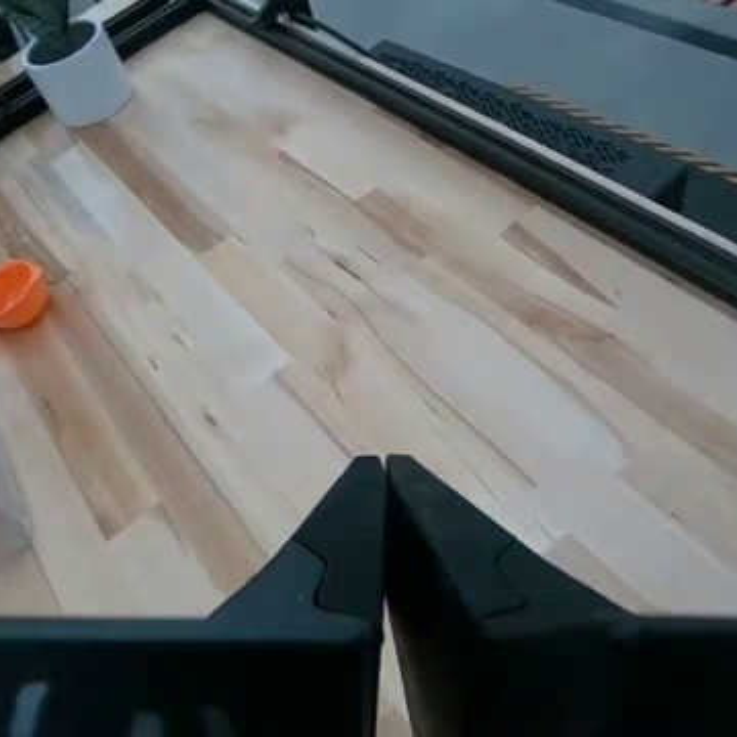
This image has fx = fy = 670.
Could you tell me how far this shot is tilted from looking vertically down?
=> 36°
